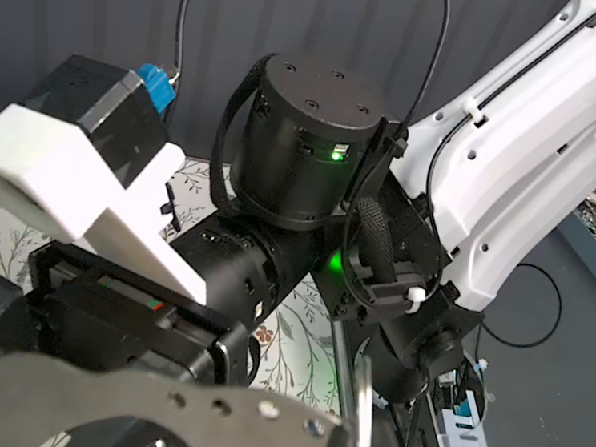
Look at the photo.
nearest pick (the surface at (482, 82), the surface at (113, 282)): the surface at (113, 282)
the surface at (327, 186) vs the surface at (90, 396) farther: the surface at (327, 186)
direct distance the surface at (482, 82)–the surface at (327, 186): 14cm
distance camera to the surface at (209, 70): 64cm
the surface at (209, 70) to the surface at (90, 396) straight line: 51cm
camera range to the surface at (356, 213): 28cm
